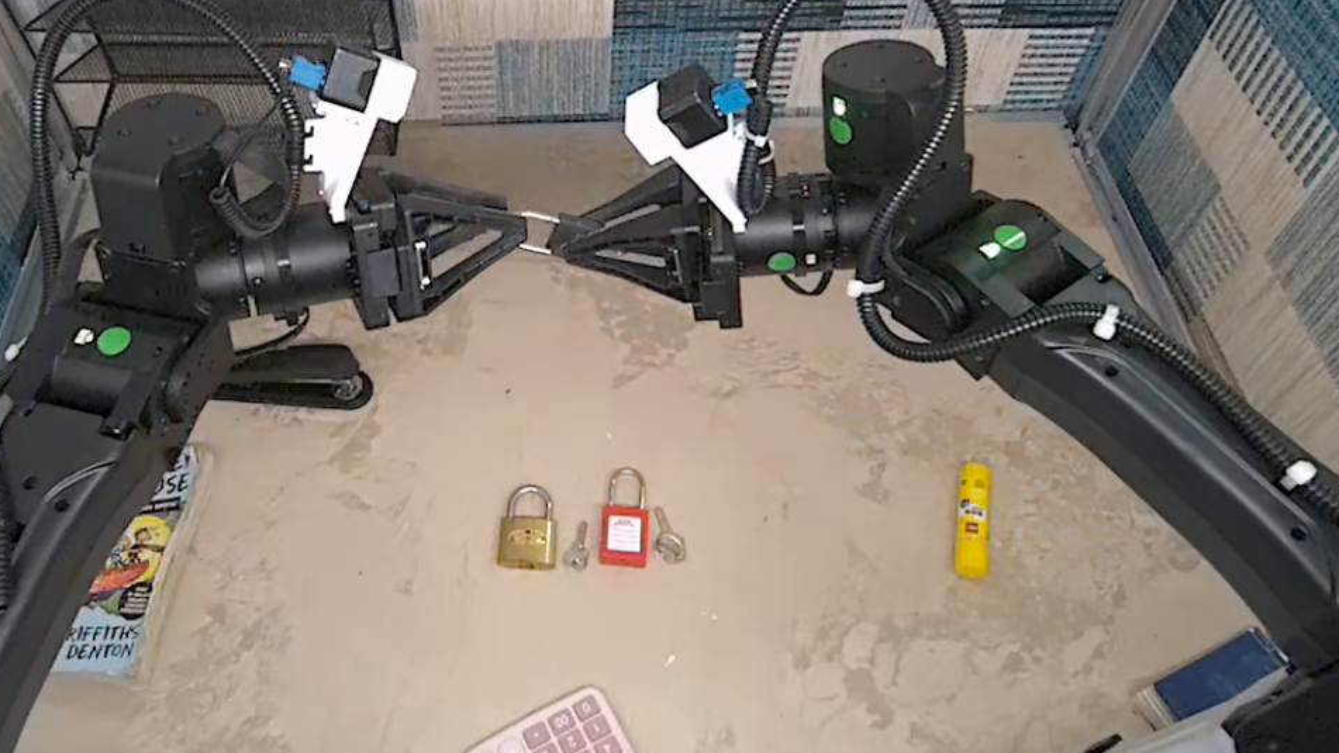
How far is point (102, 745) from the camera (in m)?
0.821
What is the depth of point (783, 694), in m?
0.837
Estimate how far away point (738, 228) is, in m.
0.597
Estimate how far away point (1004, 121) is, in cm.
129.0
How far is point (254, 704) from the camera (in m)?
0.831
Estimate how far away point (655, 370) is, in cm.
103.3
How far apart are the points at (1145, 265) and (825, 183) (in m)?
0.763
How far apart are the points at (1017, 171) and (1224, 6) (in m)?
0.256
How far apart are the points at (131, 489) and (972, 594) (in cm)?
70.5
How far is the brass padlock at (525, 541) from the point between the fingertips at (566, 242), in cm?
36.3
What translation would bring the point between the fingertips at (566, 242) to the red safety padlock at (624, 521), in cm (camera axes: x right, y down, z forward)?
5.5, 23.9, 26.0
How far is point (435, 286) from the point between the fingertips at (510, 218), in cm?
6.9
